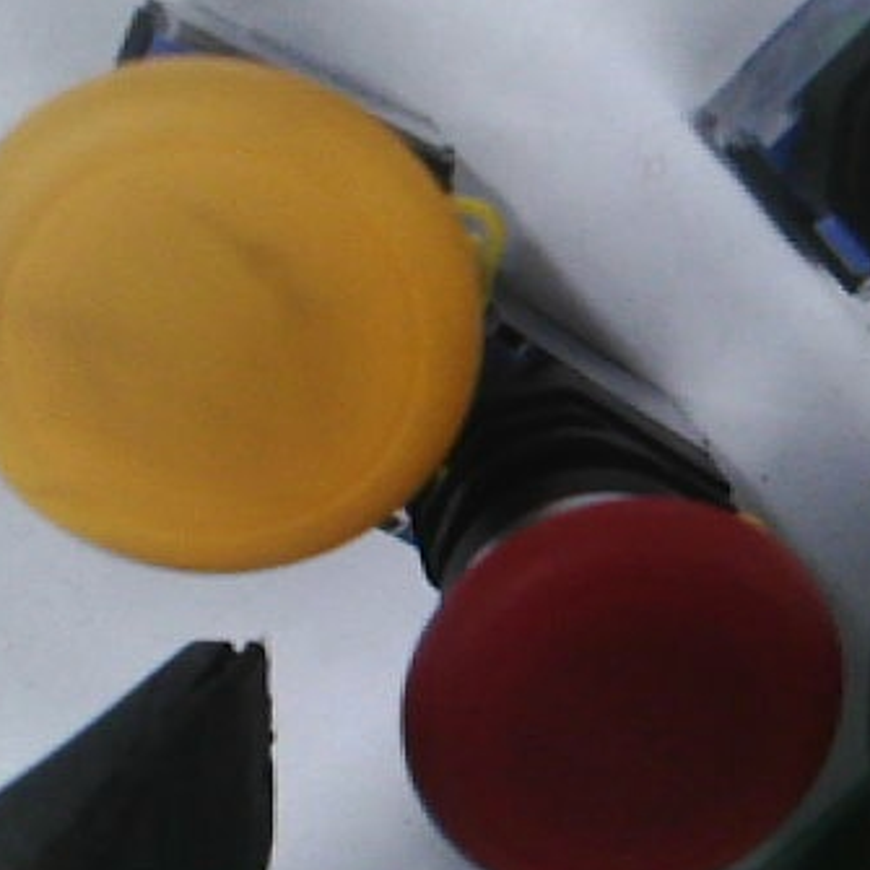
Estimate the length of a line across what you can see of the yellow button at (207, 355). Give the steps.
True size ≈ 3.7 cm
Edges: (207, 58), (207, 567)
Size in the image = 567 − 58 = 509 px
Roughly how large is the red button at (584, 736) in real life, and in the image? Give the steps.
True size ≈ 3.8 cm
Edges: (467, 854), (777, 544)
Size in the image = √((777 − 467)² + (854 − 544)²) = 438 px
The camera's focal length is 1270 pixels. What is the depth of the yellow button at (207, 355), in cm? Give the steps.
Depth = focal length × true size ÷ size in the image = 1270 × 3.7 ÷ 509 = 9.2 cm
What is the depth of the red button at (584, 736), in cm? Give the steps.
Depth = focal length × true size ÷ size in the image = 1270 × 3.8 ÷ 438 = 11.0 cm
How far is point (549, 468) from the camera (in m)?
0.134
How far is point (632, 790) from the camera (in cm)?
10.9
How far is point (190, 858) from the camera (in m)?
0.099
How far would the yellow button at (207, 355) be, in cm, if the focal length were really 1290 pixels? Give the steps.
Depth = focal length × true size ÷ size in the image = 1290 × 3.7 ÷ 509 = 9.4 cm
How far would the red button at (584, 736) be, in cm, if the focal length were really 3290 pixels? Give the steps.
Depth = focal length × true size ÷ size in the image = 3290 × 3.8 ÷ 438 = 28.5 cm
